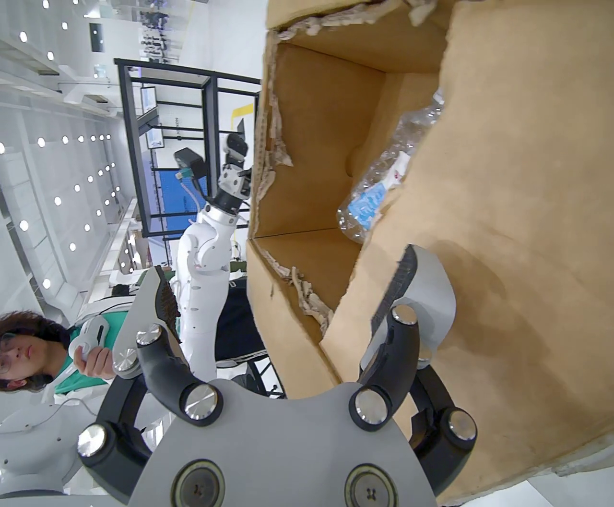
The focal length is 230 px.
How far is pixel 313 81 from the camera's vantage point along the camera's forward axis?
232 millimetres

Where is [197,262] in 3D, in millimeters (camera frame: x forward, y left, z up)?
(474, 202, -35)

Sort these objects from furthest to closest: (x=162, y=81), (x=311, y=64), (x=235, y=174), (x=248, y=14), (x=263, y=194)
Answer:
1. (x=248, y=14)
2. (x=162, y=81)
3. (x=235, y=174)
4. (x=263, y=194)
5. (x=311, y=64)

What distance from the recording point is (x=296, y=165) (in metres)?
0.282

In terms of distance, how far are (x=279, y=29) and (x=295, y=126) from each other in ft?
0.282

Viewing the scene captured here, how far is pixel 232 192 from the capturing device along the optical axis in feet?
1.514

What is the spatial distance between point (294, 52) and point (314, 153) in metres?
0.103

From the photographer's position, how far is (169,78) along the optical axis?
49.77 inches

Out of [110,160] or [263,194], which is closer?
[263,194]

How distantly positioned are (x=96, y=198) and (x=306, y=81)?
6597 mm

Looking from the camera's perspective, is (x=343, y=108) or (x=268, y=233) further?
(x=268, y=233)

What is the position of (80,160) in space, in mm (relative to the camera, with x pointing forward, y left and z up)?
(4702, 4559, 1810)

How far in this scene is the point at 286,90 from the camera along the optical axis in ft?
0.747

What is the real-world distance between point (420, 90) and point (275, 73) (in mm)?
153

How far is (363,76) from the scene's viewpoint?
24.9 centimetres

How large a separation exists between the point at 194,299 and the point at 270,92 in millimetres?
407

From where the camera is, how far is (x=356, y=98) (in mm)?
262

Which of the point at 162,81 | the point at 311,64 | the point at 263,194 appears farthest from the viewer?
the point at 162,81

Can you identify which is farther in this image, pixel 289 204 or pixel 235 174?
pixel 235 174

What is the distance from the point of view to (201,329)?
0.499 metres

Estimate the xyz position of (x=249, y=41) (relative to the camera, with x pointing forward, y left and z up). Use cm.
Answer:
(227.2, 46.6, 209.8)

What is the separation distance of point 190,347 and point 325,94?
528 mm

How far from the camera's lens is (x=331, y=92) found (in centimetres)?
24.6
